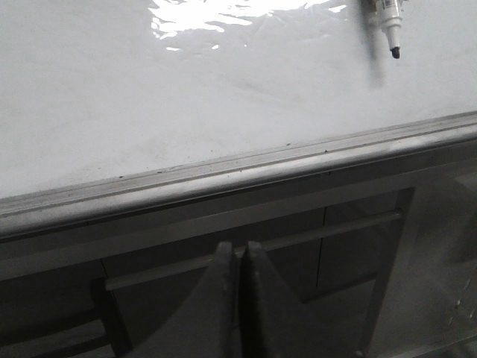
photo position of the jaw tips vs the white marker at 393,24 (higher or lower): lower
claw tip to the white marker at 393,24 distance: 230 millimeters
